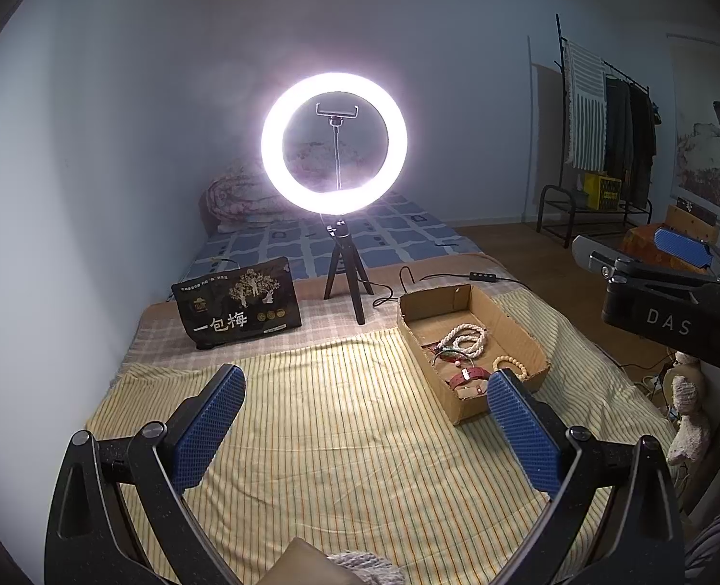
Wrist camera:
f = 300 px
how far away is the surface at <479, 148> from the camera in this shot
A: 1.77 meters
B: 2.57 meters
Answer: A
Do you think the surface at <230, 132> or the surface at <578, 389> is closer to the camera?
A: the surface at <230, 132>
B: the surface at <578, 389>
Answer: B
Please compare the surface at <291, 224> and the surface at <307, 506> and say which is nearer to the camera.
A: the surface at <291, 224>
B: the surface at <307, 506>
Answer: B
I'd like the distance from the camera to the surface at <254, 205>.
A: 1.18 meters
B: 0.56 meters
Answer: A
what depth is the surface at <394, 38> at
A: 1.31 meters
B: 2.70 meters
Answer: A
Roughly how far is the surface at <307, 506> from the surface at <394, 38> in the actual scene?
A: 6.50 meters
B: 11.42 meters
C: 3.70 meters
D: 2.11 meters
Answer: D
